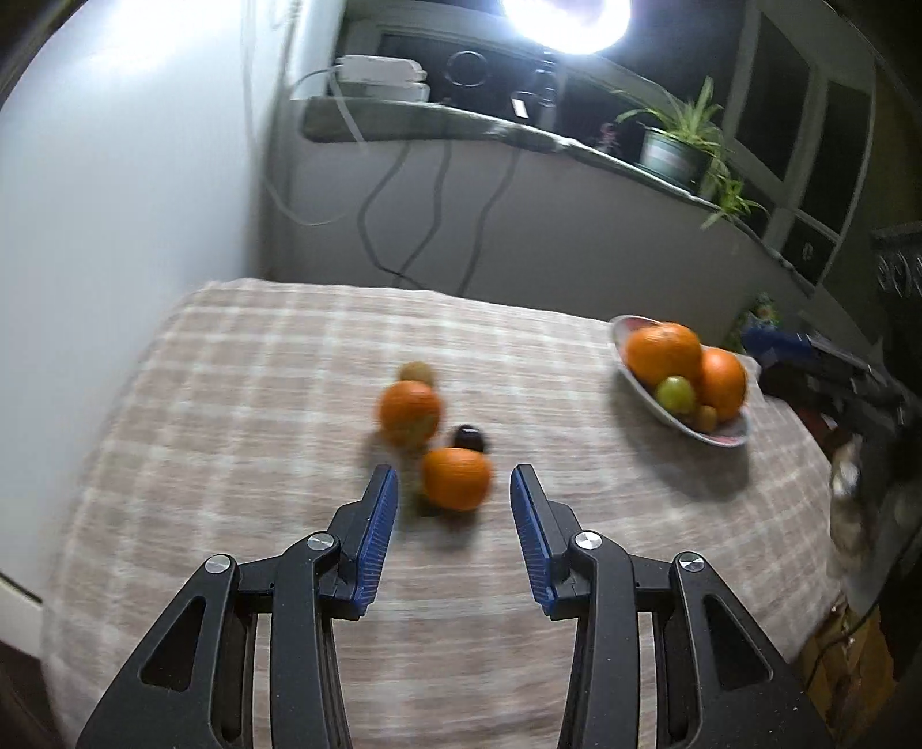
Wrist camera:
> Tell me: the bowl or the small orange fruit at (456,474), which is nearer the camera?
The small orange fruit
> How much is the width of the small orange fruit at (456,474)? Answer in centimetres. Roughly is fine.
3 cm
